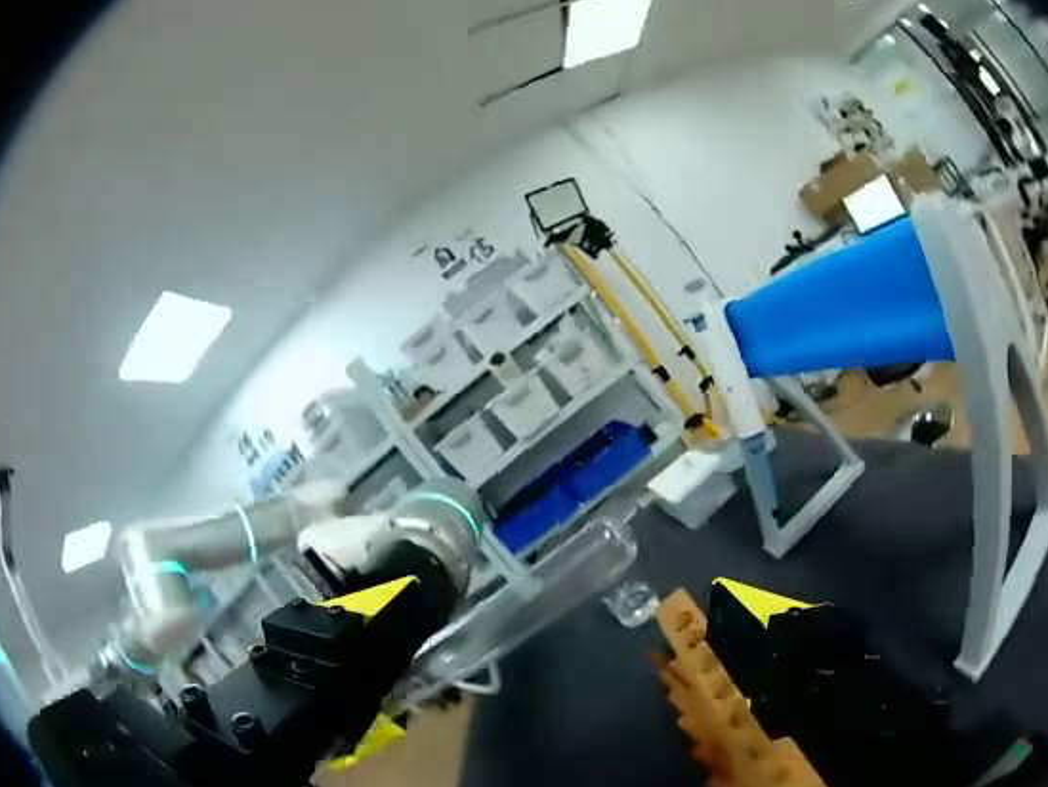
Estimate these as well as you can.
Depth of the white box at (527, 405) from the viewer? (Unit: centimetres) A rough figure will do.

182

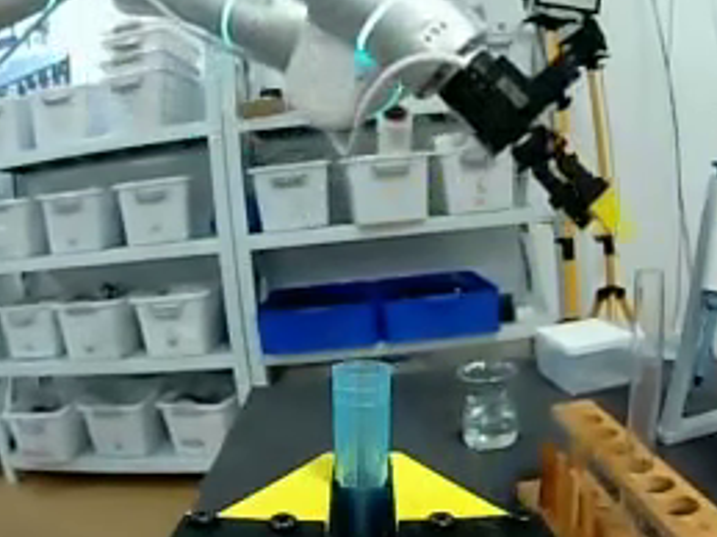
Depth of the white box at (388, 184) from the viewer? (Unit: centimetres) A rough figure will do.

196

